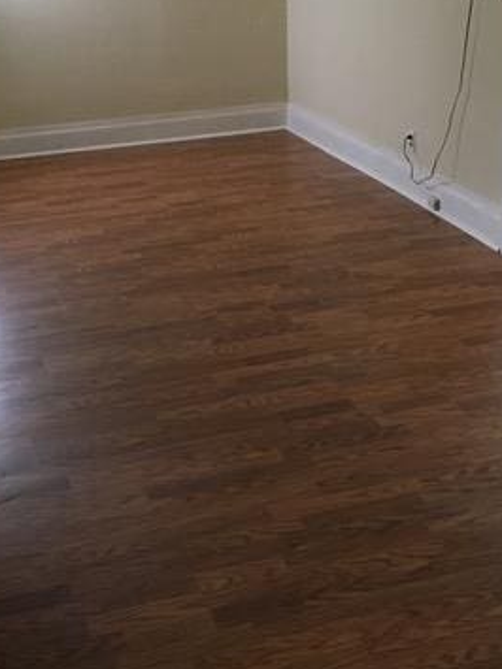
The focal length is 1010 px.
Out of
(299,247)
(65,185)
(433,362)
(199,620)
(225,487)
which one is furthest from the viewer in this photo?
(65,185)

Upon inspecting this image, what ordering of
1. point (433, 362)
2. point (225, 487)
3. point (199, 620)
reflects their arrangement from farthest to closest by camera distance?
point (433, 362) → point (225, 487) → point (199, 620)

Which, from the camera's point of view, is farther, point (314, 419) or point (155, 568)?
point (314, 419)

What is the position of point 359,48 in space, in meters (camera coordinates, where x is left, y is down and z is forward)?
(-0.61, -1.59, 5.49)

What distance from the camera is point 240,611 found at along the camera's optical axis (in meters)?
2.32

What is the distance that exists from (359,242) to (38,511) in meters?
2.30

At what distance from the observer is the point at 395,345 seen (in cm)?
354

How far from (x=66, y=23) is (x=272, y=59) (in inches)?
55.1

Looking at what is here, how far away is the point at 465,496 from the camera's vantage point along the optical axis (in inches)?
106

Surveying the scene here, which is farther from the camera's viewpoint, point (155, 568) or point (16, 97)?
point (16, 97)

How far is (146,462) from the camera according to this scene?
2.91 meters

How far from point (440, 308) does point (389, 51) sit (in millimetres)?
1865

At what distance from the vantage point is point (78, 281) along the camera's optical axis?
426cm

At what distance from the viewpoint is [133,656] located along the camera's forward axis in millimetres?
2206

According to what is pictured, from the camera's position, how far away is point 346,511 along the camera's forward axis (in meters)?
2.66

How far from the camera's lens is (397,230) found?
466 centimetres

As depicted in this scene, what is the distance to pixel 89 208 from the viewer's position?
207 inches

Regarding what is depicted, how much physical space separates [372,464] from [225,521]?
47 cm

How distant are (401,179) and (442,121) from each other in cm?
54

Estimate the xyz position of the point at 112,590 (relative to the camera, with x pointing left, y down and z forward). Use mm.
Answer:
(323, 592, 2404)

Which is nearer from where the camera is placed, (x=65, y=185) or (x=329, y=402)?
(x=329, y=402)

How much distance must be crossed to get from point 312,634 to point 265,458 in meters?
0.72

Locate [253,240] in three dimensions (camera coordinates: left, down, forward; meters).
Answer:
(-0.01, -0.44, 4.64)
